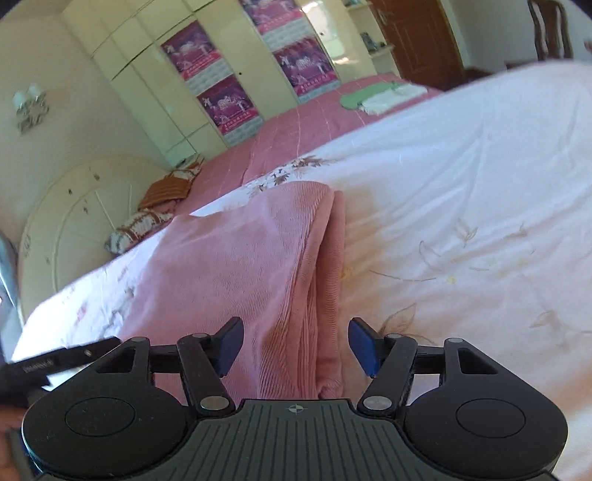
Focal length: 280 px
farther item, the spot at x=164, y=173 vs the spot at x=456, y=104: the spot at x=164, y=173
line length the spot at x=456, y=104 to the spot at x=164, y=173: 2.332 meters
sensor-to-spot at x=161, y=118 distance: 2.087 meters
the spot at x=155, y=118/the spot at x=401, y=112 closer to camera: the spot at x=401, y=112
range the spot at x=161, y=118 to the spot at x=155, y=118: 0.060 meters
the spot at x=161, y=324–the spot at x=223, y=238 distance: 0.096 meters
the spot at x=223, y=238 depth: 0.246 meters
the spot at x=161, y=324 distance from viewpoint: 0.188 meters
